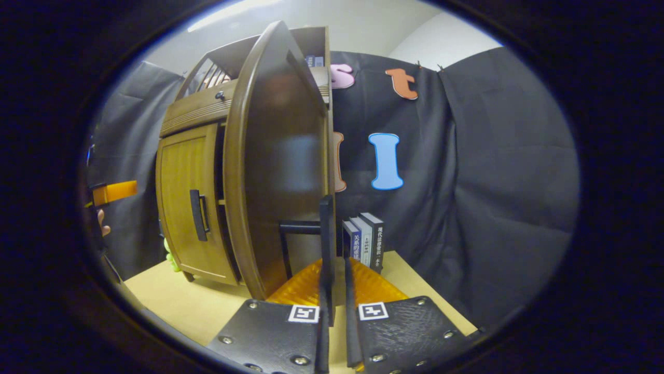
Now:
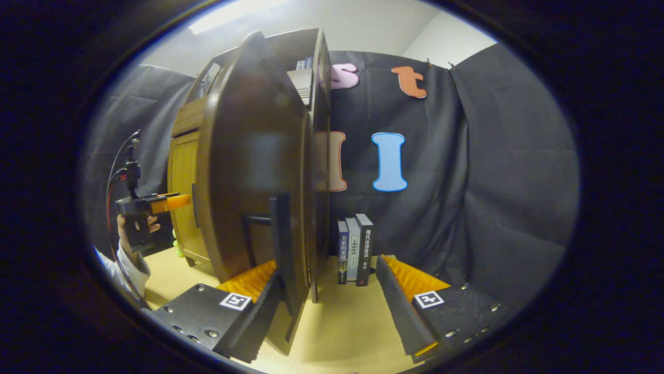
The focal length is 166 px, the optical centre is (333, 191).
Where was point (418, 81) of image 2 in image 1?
[410, 83]
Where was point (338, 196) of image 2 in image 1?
[339, 196]
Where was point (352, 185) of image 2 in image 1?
[351, 185]
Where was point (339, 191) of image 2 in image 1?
[339, 191]
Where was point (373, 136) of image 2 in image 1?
[370, 136]
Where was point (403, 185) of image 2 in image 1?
[400, 183]
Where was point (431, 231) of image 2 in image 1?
[426, 226]
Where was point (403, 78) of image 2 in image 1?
[396, 80]
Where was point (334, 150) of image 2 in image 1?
[333, 151]
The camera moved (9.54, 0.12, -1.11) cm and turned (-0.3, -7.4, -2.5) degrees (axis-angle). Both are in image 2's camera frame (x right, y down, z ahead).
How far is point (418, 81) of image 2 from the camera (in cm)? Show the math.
Same point in image 1: (410, 83)
Lens distortion: too large to triangulate
Depth by eye: about 68.2 cm
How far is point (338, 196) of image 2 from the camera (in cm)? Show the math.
Same point in image 1: (339, 196)
Lens distortion: small
With the camera's turn undone = (339, 196) rotated by (0.3, 7.4, 2.5) degrees = (360, 196)
Parallax in x = 360 - 338 = 22 px
Pixels from centre = 360 - 333 = 27 px
Depth = (focal length * move right - pixels from centre * move ahead) / parallax = (166 * 9.54 - 27 * (-1.11)) / 22 = (1583.64 - (-29.97)) / 22 = 1613.61 / 22 = 73.3 cm
